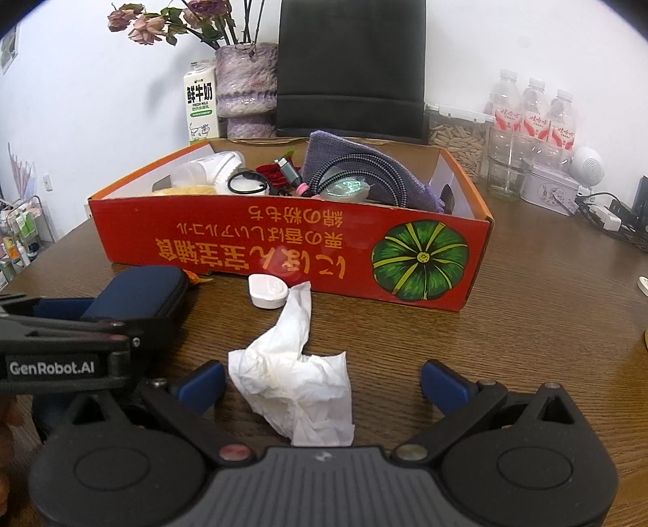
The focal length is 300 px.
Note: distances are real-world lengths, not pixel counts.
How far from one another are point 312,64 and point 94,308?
481mm

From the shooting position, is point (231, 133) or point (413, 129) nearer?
point (413, 129)

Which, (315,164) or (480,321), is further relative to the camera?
(315,164)

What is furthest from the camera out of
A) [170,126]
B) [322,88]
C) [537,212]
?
[170,126]

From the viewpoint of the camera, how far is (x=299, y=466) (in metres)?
0.05

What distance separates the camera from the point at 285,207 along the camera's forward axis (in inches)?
6.80

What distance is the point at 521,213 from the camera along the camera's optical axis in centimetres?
36.1

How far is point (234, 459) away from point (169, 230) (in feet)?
0.65

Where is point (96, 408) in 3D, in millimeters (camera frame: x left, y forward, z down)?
(69, 67, 35)

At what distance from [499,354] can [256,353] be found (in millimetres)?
148

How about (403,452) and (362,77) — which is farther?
(362,77)

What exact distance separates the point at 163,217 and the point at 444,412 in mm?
218

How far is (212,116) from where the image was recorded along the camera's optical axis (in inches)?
20.41

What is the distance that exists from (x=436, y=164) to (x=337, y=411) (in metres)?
0.33

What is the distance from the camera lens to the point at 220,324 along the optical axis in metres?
0.19

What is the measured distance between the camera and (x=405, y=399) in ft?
0.48

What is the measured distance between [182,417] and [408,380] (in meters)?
0.12

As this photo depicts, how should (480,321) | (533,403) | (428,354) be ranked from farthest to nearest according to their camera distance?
1. (480,321)
2. (428,354)
3. (533,403)

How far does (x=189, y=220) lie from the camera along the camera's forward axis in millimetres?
194

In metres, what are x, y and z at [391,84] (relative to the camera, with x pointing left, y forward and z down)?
(-0.104, 0.385, -0.329)

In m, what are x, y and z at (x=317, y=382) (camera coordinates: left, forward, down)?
(0.003, 0.131, 0.040)

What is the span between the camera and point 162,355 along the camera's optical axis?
166 millimetres

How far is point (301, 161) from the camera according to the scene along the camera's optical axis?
0.38 metres
